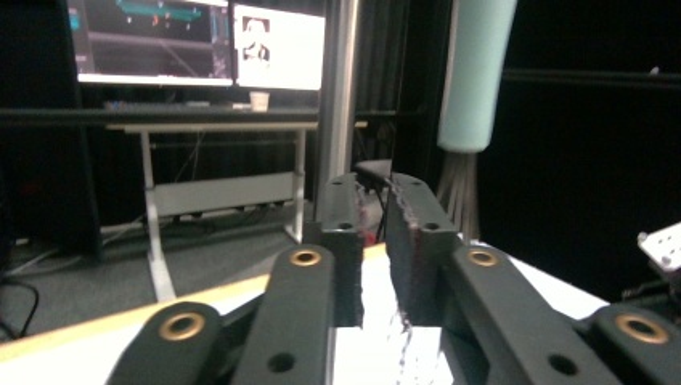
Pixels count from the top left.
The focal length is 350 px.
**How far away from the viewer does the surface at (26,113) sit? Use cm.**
82.7 cm

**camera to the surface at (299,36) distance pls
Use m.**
1.654 m

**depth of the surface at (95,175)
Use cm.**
183.1 cm

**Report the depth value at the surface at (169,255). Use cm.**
176.0 cm

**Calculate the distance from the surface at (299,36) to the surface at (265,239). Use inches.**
43.2 in

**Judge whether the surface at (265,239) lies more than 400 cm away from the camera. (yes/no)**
no

